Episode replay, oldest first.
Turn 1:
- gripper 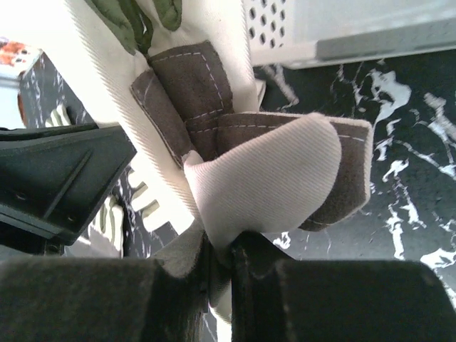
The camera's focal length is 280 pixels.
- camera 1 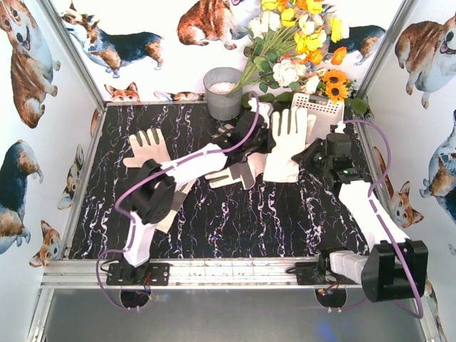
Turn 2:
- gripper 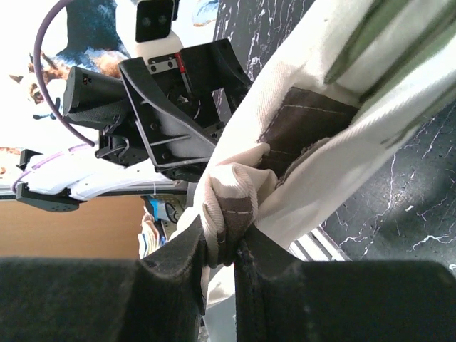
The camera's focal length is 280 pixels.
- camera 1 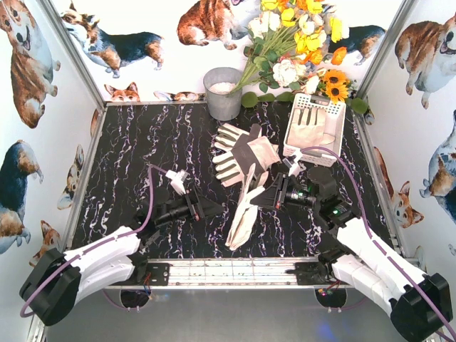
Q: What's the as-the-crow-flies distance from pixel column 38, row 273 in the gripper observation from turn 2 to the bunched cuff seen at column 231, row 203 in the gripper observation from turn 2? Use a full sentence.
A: The segment joining pixel column 38, row 273 in the gripper observation from turn 2 and the bunched cuff seen at column 231, row 203 in the gripper observation from turn 2 has a length of 0.074 m.
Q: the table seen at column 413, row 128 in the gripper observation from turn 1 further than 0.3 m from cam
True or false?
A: false
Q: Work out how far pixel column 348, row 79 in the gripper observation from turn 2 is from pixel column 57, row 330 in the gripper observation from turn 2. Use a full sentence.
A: The estimated distance from pixel column 57, row 330 in the gripper observation from turn 2 to pixel column 348, row 79 in the gripper observation from turn 2 is 0.128 m.
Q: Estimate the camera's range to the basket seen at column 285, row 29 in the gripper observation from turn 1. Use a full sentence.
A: The basket seen at column 285, row 29 in the gripper observation from turn 1 is at a depth of 0.256 m.
